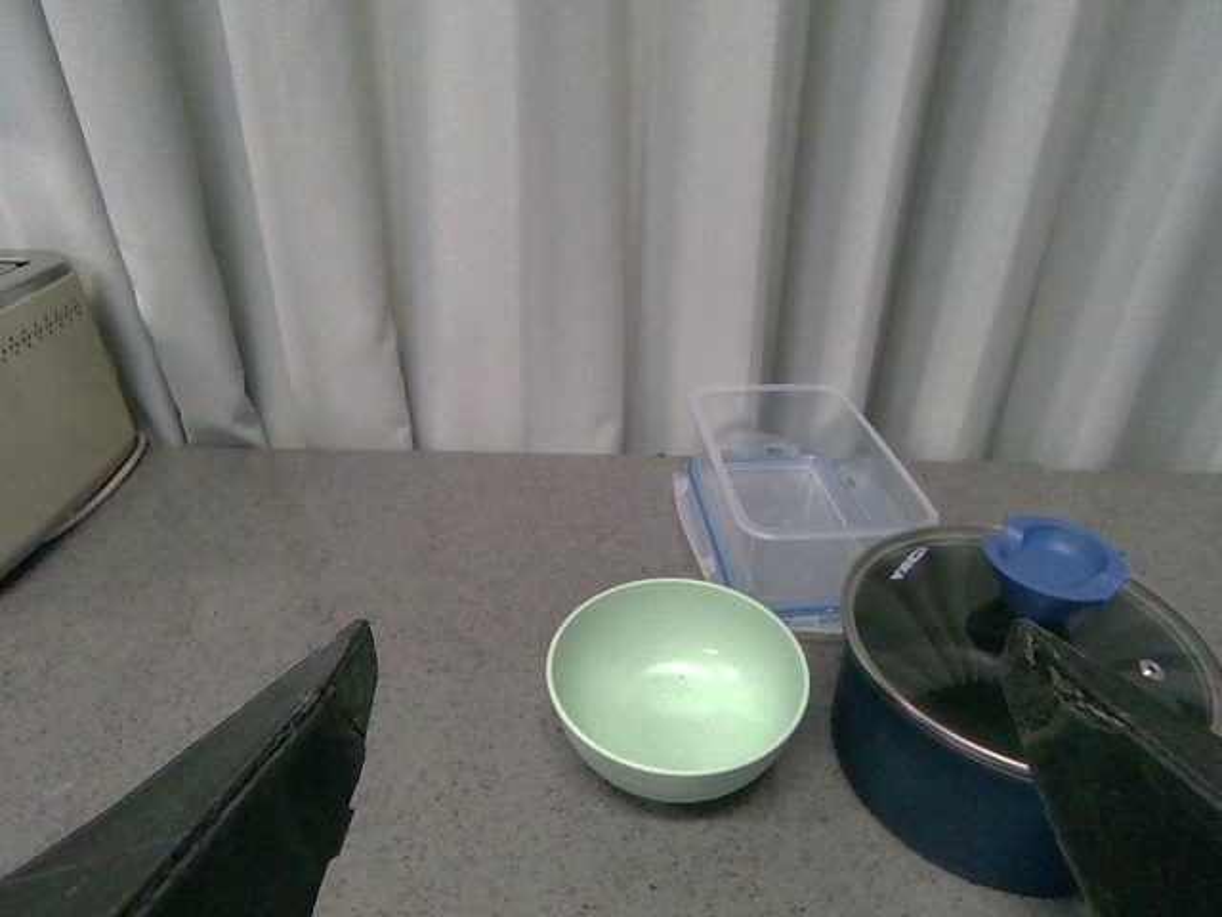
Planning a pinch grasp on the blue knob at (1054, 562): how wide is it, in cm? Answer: approx. 5.1 centimeters
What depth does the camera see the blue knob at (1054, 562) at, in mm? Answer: approx. 343 millimeters
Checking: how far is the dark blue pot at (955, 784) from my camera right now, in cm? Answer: approx. 32.4 centimeters
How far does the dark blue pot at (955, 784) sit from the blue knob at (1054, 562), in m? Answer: approx. 0.109 meters
